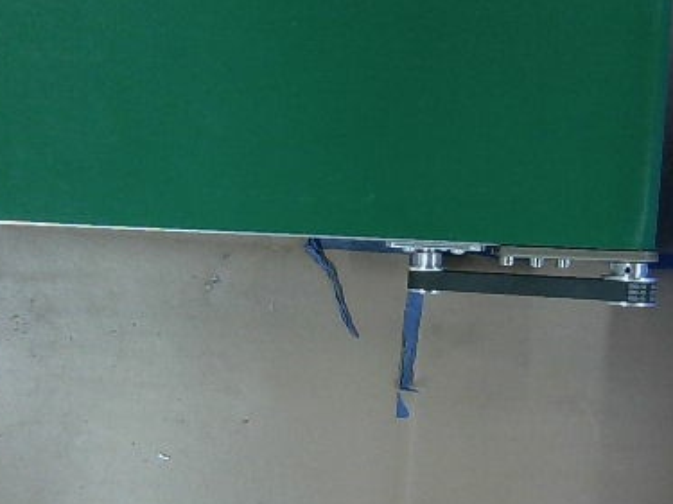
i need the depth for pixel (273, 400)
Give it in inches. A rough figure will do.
Along the camera's viewing axis, pixel (273, 400) is 19 in out.

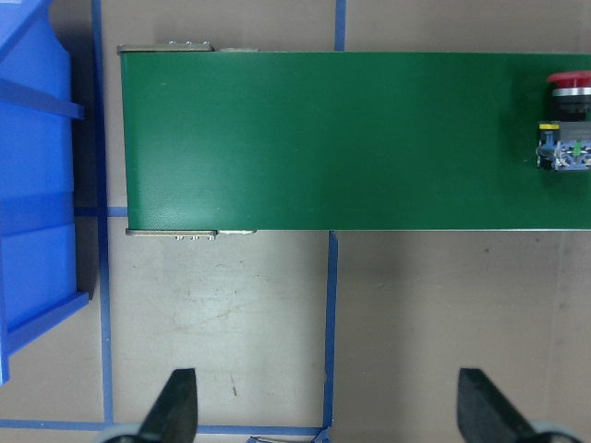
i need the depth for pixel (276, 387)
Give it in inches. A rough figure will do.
Along the camera's viewing axis, pixel (276, 387) is 18 in out.

